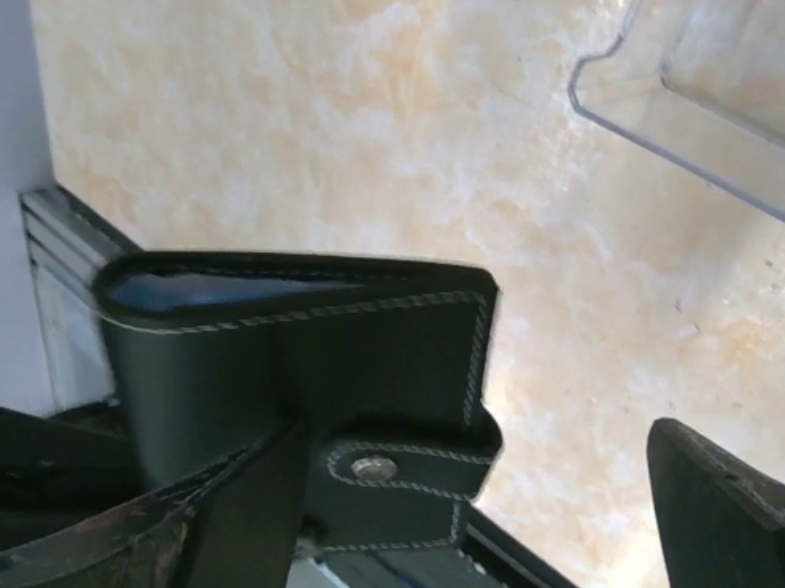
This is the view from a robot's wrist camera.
Lateral offset direction of the floppy black bifold card holder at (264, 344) relative to the TCP: left or right?
left
Depth reading at the floppy black bifold card holder? [centimeters]
13.0 centimetres
